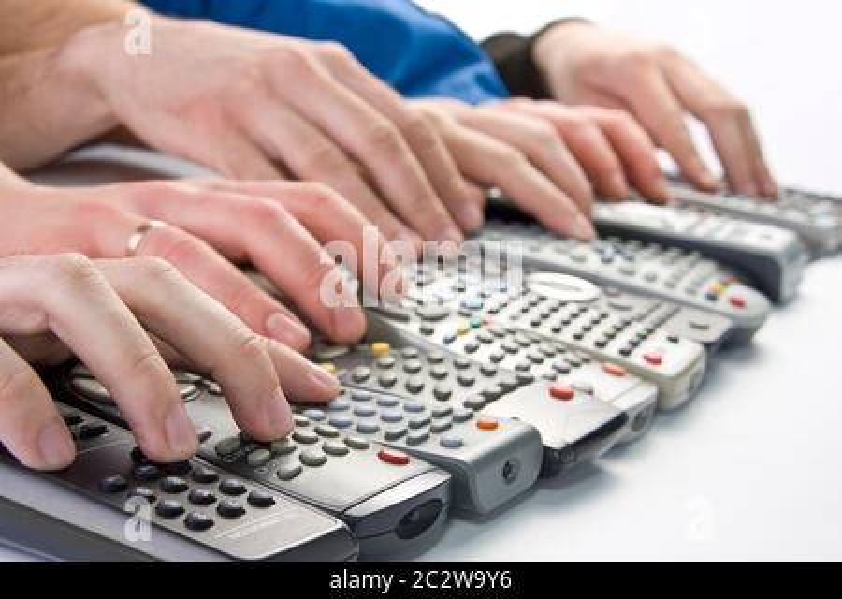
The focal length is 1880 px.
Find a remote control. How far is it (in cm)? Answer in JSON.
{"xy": [311, 467], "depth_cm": 58.7}
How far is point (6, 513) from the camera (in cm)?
55.4
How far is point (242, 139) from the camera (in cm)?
86.8
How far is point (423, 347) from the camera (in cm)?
69.9
